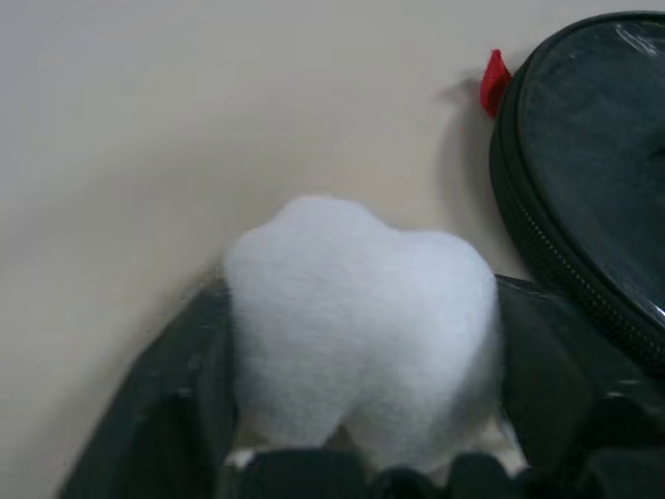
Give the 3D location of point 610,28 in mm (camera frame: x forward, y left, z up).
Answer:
(165, -109, 89)

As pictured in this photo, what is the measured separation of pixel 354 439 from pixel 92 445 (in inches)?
1.82

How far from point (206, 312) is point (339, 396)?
0.029 m

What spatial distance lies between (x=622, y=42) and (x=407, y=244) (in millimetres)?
155

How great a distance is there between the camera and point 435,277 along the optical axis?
0.081m

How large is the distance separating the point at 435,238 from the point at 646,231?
89mm

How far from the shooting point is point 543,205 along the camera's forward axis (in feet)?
0.398

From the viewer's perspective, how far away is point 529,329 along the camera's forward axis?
75 millimetres

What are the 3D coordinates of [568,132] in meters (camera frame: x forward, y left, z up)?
(0.148, -0.083, 0.042)

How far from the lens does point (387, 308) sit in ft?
0.249

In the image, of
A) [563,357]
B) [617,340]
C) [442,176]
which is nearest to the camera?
[563,357]

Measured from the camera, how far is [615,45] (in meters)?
0.167

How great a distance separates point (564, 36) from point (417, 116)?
6.2 cm

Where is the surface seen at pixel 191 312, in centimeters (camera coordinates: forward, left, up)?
(7.4, 2.6, -1.1)

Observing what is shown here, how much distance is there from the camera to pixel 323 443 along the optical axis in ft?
0.269

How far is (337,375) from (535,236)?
0.079 meters

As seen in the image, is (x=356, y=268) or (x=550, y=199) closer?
(x=356, y=268)

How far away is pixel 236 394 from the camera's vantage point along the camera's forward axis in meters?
0.079

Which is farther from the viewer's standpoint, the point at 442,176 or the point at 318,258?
the point at 442,176

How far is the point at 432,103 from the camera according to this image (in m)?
0.174

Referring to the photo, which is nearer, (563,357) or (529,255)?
(563,357)

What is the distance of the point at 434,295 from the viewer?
7.9 cm

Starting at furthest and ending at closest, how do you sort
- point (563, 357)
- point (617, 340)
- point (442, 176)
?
1. point (442, 176)
2. point (617, 340)
3. point (563, 357)
